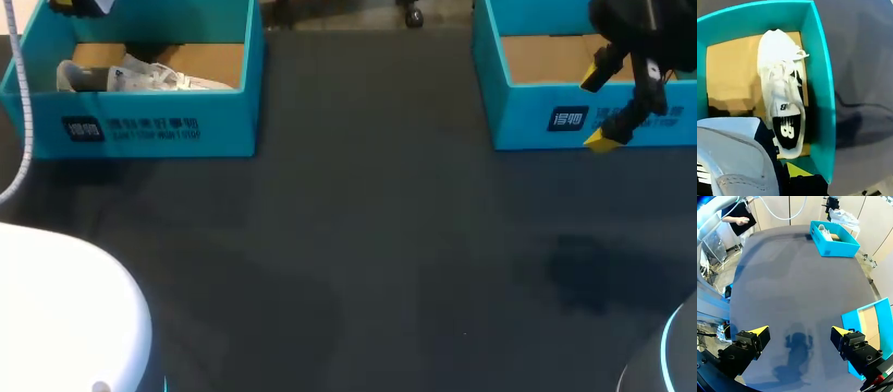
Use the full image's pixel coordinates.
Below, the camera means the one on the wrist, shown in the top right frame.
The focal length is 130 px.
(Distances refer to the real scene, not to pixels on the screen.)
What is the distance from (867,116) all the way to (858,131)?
5.9 cm

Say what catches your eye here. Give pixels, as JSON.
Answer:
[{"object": "shoe", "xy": [722, 166]}]

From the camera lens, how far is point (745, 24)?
0.817ft

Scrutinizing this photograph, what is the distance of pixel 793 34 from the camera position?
331 millimetres

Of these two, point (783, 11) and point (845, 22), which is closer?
point (783, 11)

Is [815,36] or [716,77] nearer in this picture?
[815,36]

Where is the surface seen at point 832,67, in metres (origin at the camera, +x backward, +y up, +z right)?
(-0.356, 0.091, 0.112)

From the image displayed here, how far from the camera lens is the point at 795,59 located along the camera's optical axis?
0.833 feet

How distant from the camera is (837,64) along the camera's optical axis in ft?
1.174

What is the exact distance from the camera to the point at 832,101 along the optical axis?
0.675 ft

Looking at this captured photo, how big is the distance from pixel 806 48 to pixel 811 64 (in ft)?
0.175

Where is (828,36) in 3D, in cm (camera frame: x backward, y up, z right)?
(-35.5, 19.1, 10.9)

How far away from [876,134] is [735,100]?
1.585 feet

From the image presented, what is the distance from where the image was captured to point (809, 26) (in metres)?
0.251

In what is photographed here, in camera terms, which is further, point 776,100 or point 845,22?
point 845,22

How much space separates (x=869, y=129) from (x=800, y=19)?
0.395m

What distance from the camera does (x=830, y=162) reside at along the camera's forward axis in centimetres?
20.9

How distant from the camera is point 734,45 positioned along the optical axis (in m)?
0.307
